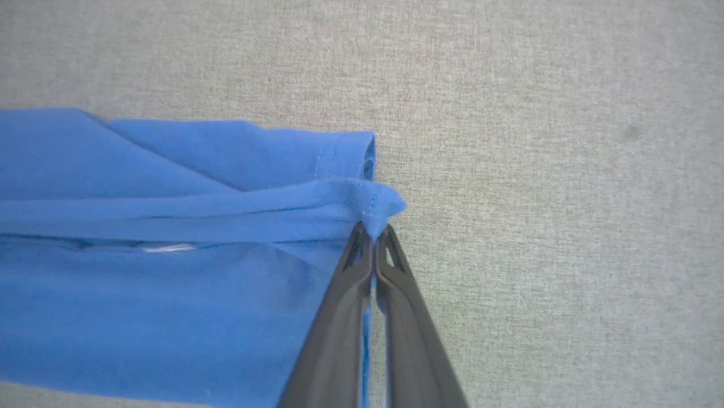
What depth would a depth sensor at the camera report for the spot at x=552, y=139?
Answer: 133 mm
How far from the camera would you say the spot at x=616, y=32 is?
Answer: 138 mm
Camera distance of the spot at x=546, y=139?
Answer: 133 mm
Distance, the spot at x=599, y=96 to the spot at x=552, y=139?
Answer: 35 mm
